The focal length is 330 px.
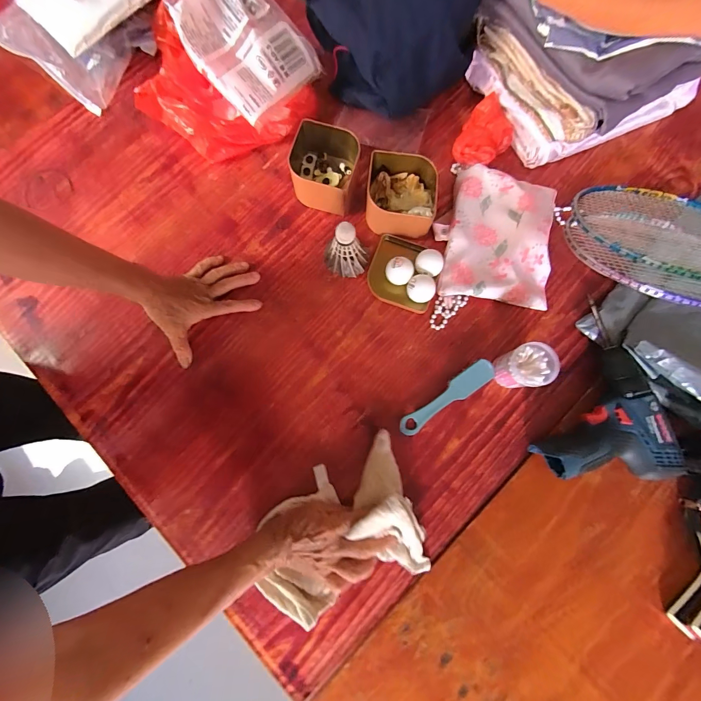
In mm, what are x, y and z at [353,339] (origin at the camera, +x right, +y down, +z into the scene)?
(5, -15, 479)

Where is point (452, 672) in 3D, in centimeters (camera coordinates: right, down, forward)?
(12.2, 38.8, 39.5)

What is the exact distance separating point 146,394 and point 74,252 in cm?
21.2

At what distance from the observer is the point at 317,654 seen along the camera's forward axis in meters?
0.408

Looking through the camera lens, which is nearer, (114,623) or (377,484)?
(114,623)

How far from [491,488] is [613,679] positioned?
242 mm

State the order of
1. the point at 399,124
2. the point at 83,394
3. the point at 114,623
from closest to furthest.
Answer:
the point at 114,623 → the point at 83,394 → the point at 399,124

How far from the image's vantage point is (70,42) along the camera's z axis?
1.648ft

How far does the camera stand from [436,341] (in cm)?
47.9

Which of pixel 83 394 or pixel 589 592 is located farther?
pixel 83 394

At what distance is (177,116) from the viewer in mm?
485

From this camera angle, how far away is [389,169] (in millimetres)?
498

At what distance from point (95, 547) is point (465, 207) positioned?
748 millimetres

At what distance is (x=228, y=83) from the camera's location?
46.7cm

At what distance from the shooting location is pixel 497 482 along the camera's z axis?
441 millimetres

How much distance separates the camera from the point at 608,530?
42.4 cm

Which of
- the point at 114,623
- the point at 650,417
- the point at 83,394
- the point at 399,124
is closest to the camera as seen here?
the point at 114,623

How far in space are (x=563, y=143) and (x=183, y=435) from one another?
0.692 meters

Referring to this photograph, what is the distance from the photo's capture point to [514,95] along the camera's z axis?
48.8 centimetres

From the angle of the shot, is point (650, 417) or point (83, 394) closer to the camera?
point (650, 417)

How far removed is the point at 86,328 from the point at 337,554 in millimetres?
480

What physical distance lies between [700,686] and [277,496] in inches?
21.66

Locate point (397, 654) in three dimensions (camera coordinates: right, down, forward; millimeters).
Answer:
(56, 368, 398)
